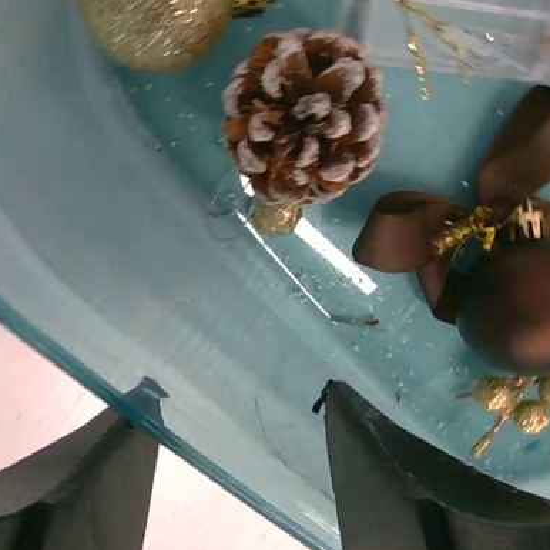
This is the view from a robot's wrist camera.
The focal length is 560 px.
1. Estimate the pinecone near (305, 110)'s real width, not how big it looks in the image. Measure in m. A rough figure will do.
Best guess: 0.04 m.
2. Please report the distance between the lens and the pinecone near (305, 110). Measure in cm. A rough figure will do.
13 cm or so.
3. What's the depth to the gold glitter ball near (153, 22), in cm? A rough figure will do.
That's 13 cm.
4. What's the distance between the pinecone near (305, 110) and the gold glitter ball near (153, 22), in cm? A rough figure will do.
Roughly 4 cm.
